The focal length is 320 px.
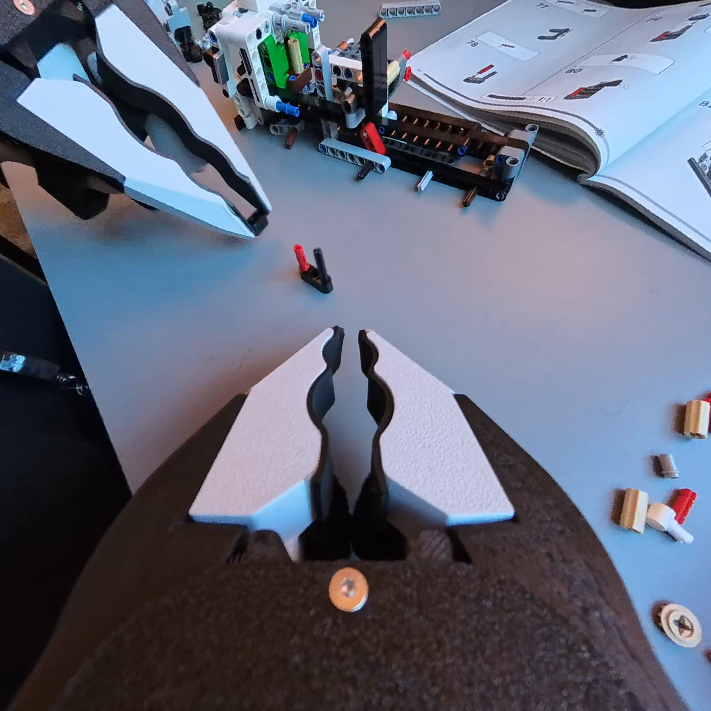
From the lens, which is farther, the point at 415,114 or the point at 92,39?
the point at 415,114

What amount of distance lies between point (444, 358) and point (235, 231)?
0.138m

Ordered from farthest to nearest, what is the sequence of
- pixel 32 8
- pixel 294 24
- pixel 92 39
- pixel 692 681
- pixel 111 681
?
pixel 294 24, pixel 92 39, pixel 32 8, pixel 692 681, pixel 111 681

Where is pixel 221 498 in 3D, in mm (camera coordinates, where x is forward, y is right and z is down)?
(66, -27, 30)

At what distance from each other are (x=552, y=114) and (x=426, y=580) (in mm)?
262

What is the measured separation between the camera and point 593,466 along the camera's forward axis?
0.466 ft

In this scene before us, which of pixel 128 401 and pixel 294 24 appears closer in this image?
pixel 128 401

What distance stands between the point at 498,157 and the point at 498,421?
0.157 metres

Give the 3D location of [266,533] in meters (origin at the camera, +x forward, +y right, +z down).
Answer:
(0.059, -0.016, 0.033)

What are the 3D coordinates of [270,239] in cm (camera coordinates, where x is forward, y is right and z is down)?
(21.4, -5.5, -7.5)

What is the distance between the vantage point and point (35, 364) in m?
0.170

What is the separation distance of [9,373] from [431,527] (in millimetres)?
217

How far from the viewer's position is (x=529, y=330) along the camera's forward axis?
0.172 m

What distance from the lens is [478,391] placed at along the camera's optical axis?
0.527ft

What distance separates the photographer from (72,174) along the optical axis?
0.513 ft

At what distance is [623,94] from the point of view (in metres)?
0.201

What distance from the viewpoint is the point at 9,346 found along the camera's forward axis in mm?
173

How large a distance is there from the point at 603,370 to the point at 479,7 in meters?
0.358

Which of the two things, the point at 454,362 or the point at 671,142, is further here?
the point at 671,142

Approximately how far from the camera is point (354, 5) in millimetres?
328

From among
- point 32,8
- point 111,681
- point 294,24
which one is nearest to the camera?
point 111,681

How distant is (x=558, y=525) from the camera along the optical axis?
0.199 ft

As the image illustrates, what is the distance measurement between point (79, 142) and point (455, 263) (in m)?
0.189
